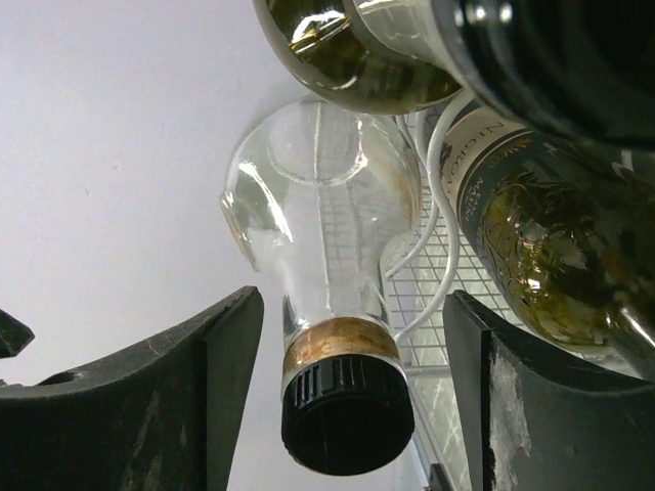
Operator: Relative to my fingertips, how far to the side is the bottle located at <321, 199> (millimetres)?
Robot: For the fingers to line up with the bottle located at <321, 199>, the hand should shift 12 millimeters to the left.
Operator: What is the forward (approach-axis) distance from the jaw tips to the bottle located at <321, 199> (millimetres)?
Robot: The axial distance from the jaws to the bottle located at <321, 199> is 33 millimeters.
Operator: Fingertips to the cap located at <348, 411>: how far (millimetres)?
Robot: The separation between the fingertips and the cap located at <348, 411> measures 59 millimeters.
